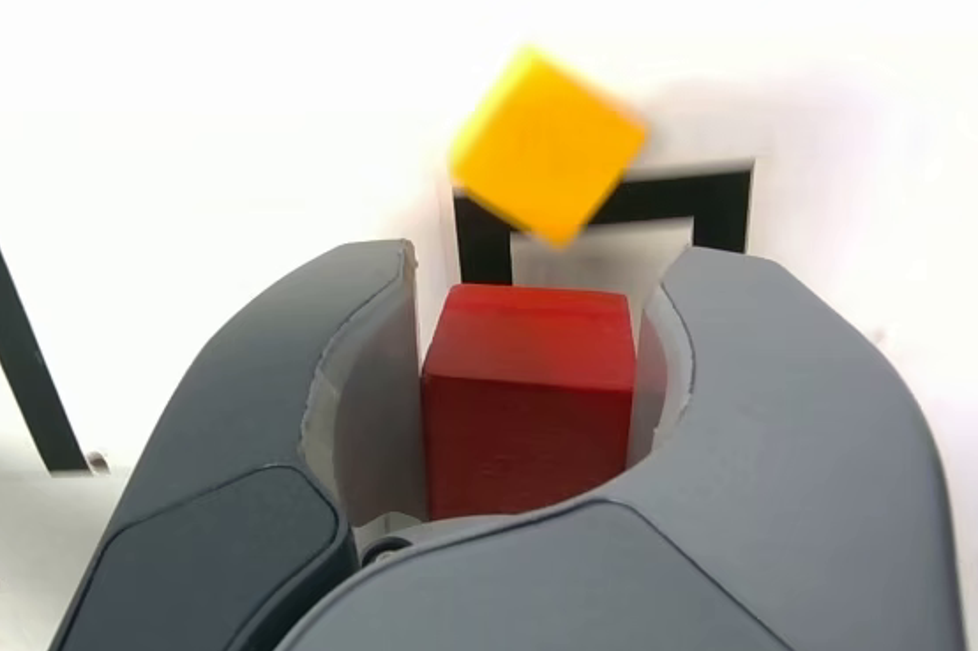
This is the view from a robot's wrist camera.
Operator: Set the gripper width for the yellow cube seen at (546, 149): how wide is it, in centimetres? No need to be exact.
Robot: 4 centimetres
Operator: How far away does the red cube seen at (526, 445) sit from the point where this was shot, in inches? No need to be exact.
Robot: 5 inches
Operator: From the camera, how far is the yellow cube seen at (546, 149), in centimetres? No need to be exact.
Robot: 19 centimetres
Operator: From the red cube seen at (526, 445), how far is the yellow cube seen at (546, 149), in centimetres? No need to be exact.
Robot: 9 centimetres
